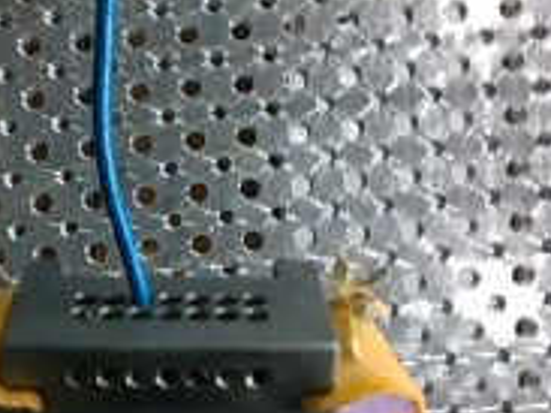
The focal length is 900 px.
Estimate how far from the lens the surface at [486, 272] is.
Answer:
Approx. 35.3 cm.
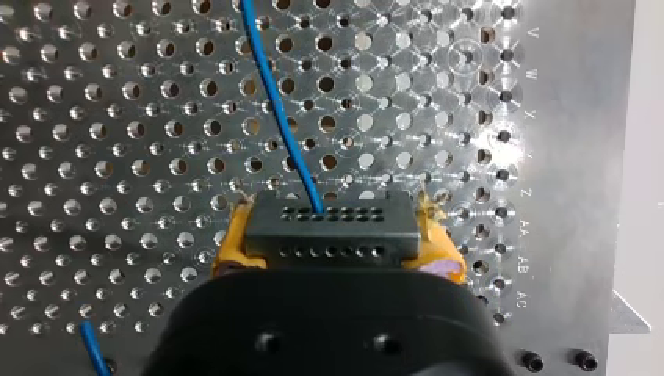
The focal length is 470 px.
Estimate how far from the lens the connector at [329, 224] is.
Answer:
Approx. 11.4 cm.
